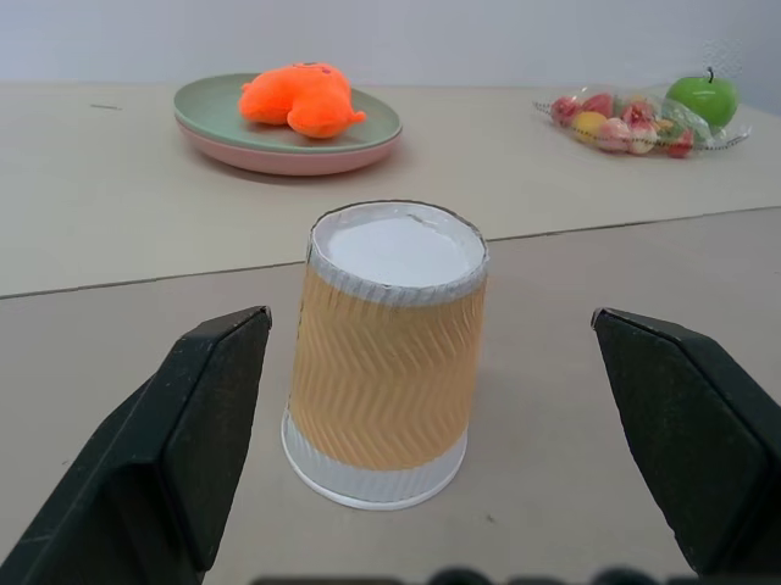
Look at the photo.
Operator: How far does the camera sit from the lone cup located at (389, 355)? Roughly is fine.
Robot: roughly 14 cm
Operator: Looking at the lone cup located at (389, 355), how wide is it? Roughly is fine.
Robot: roughly 6 cm
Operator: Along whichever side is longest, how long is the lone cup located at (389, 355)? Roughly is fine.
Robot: roughly 10 cm
